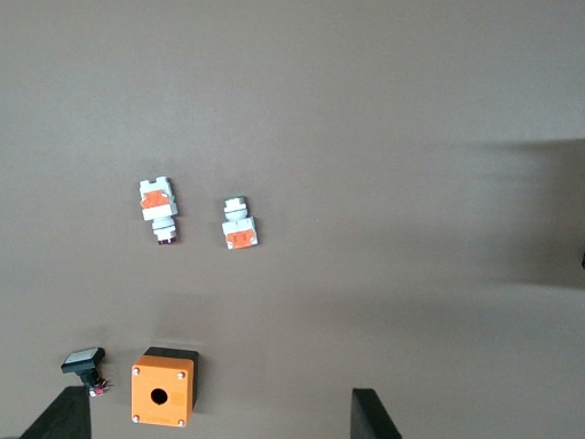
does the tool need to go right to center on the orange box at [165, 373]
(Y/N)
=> N
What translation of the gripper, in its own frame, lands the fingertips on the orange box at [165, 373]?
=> left 0.093 meters / down 0.129 meters / forward 0.374 meters
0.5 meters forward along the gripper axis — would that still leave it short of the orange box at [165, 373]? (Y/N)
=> N
